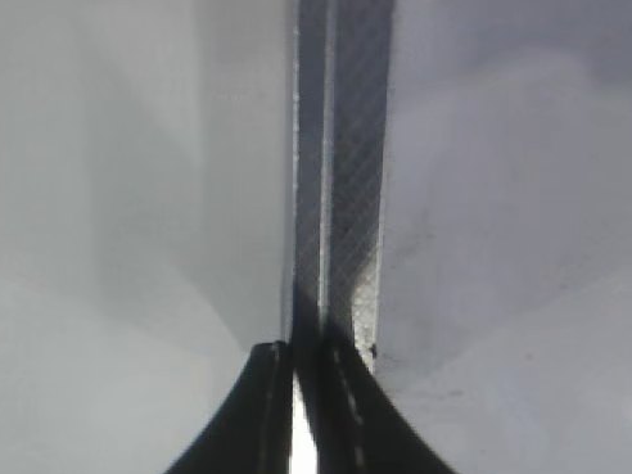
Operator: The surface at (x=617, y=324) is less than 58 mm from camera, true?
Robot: No.
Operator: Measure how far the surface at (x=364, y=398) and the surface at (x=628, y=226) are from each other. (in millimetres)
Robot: 60 mm.
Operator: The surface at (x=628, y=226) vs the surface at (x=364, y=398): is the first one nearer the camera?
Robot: No.
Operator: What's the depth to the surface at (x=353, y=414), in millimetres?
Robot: 90 mm.
